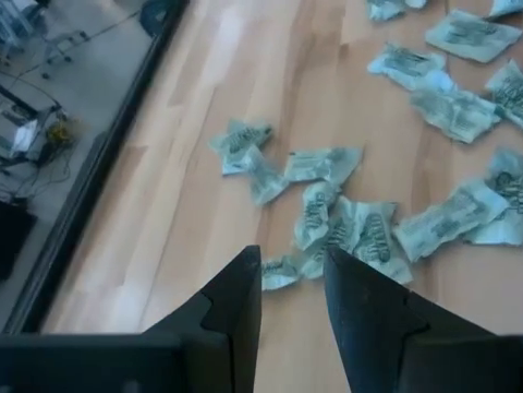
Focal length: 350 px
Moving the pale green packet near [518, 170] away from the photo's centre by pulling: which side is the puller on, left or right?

Right.

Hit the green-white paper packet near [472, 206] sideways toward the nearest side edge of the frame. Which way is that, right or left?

Right.

